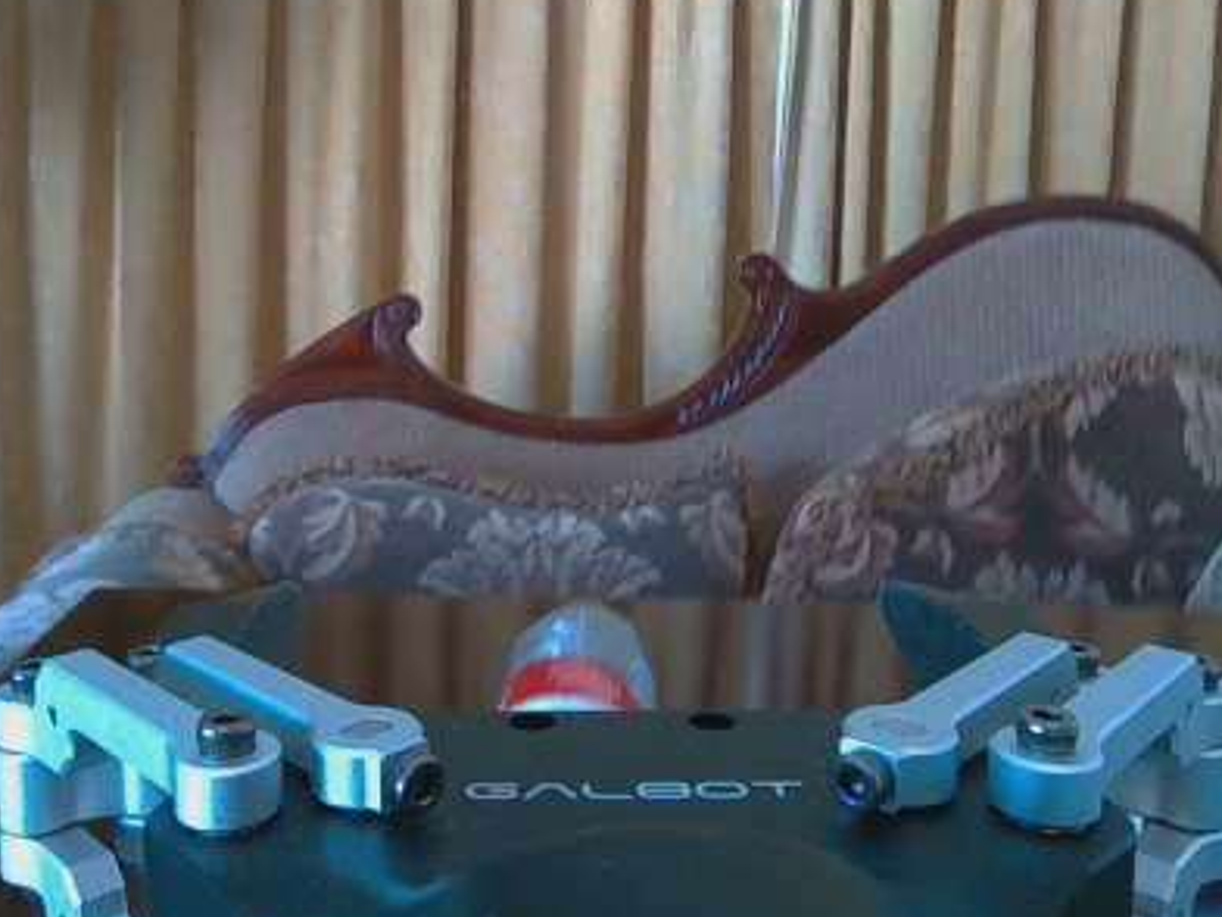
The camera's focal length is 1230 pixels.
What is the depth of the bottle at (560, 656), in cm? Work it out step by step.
True size ≈ 5.5 cm
Edges: (509, 656), (643, 656)
Size in pixels = 643 - 509 = 134 px
Distance = focal length * true size / size in pixels = 1230 * 5.5 / 134 = 50.5 cm
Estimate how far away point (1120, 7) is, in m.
2.457
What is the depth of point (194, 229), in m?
2.409
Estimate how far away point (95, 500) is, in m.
2.451
